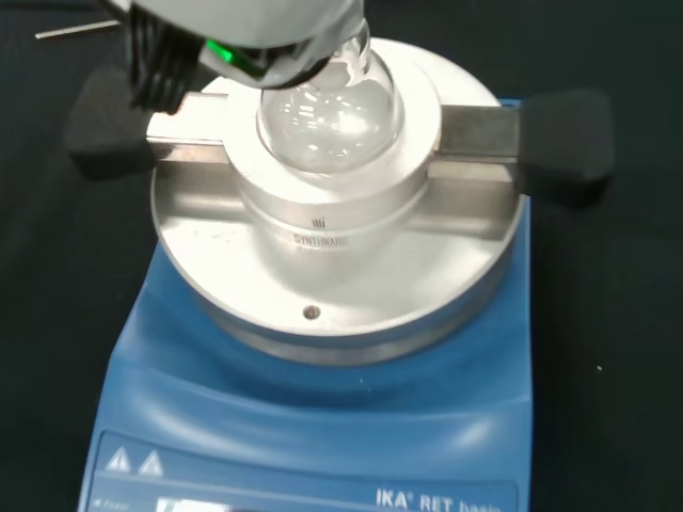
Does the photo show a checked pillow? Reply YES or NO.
NO
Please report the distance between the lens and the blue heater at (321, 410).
About 0.249 metres
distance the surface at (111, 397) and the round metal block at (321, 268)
About 0.098 metres
